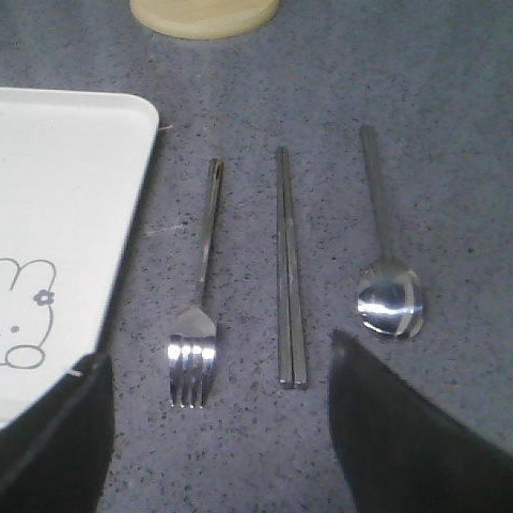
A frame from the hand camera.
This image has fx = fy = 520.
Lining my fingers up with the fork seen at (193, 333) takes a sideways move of 1.5 cm to the left.
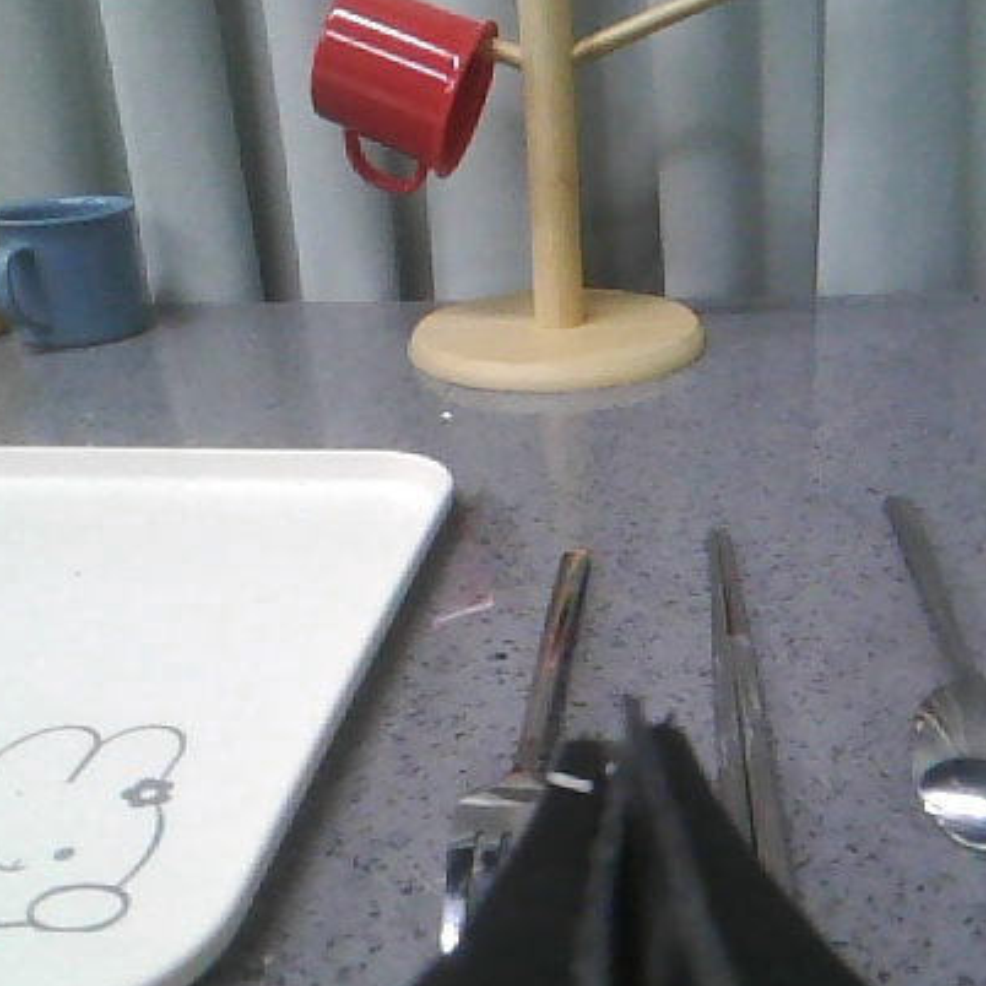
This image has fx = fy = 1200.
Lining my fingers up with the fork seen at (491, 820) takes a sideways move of 2.9 cm to the left.
